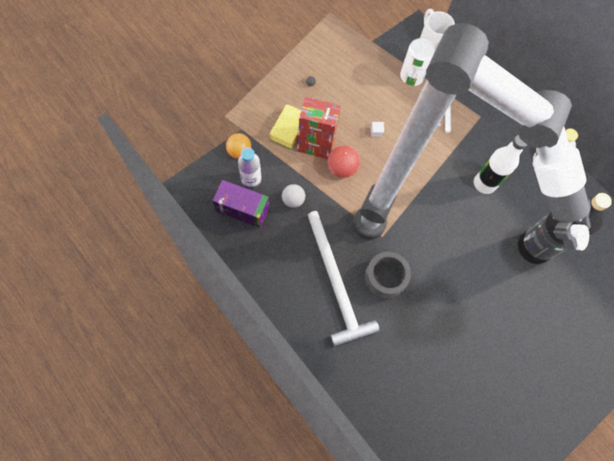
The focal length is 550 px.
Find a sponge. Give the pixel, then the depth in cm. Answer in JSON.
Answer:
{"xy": [286, 127], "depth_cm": 141.7}

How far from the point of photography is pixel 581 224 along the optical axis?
99.0 cm

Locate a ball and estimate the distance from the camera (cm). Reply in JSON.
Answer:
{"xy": [293, 196], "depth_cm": 133.6}

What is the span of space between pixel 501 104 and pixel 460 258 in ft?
2.067

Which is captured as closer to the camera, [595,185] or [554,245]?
[554,245]

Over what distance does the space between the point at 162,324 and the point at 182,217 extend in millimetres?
1276

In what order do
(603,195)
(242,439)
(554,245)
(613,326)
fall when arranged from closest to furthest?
(603,195) → (554,245) → (613,326) → (242,439)

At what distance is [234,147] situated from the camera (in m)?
1.374

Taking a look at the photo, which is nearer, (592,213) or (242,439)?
(592,213)

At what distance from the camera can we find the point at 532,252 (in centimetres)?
131.9

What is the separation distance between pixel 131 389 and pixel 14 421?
0.427 meters

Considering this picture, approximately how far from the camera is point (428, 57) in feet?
4.600

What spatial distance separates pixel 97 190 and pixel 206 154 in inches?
43.19

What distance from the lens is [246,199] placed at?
131.0 cm

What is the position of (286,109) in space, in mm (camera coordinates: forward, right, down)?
(1434, -53, -315)

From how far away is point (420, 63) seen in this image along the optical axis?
1.415m

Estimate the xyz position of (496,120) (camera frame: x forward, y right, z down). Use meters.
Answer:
(1.492, 0.513, -0.298)

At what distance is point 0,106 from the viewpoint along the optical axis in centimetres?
243.5

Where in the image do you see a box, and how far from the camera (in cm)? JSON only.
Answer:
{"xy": [241, 203], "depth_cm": 130.5}

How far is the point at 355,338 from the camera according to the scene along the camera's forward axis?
4.158ft

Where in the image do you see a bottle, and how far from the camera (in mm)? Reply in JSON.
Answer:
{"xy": [249, 168], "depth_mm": 1294}
